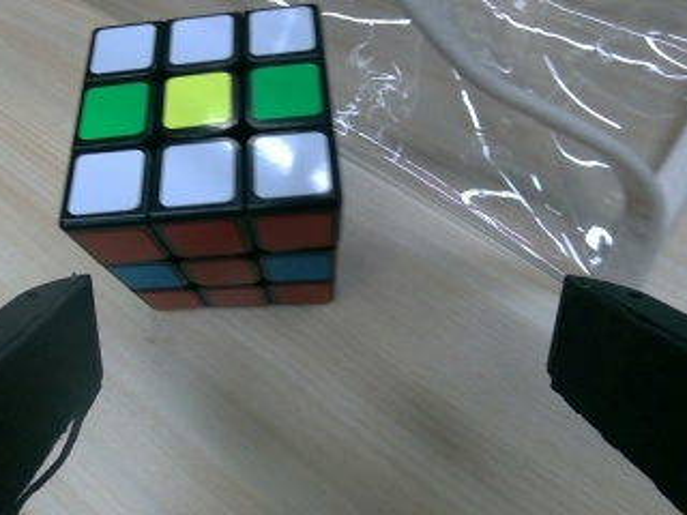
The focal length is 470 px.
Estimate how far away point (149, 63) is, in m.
0.106
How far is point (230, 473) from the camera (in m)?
0.123
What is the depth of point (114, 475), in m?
0.125
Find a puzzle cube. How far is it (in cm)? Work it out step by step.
Position in the image: (202, 162)
Opposite edges: (69, 163), (335, 153)
Apparent size = √((335 − 69)² + (163 − 153)²) = 266 px
Actual size ≈ 5.5 cm
Distance from the camera = focal length × actual size ÷ apparent size = 470 × 5.5 ÷ 266 = 9.7 cm
